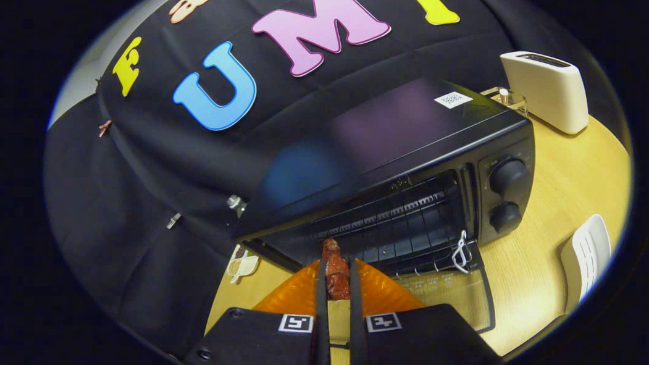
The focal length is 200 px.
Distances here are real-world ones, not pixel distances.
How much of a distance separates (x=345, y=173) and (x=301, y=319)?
5.22 inches

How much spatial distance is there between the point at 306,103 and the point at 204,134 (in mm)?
426

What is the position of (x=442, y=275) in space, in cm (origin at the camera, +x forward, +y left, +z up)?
(19.5, -14.4, -13.3)

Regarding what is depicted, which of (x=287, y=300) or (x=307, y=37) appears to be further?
(x=307, y=37)

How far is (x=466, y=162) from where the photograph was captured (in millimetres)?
110

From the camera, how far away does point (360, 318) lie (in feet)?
0.219

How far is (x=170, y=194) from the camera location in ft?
2.637

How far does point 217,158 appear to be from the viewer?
2.392ft

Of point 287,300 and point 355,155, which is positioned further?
point 355,155

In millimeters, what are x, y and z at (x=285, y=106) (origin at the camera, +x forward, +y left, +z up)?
(601, 128, 279)

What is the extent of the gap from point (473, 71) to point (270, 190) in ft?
2.393

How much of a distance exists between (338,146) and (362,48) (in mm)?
470

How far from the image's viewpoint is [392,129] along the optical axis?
0.183 meters

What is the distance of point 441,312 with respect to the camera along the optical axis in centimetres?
5.6

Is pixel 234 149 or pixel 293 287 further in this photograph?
pixel 234 149

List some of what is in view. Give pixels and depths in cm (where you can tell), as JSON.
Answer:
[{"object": "wire rack", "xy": [410, 228]}, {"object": "clear container", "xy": [506, 99]}, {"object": "wooden table", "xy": [551, 246]}, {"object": "white pop-up toaster", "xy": [549, 89]}, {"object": "small dish", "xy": [242, 264], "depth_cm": 48.5}, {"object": "black toaster oven", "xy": [404, 154], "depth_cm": 14.1}]

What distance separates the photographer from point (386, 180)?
0.432 ft

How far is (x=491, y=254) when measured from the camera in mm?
167
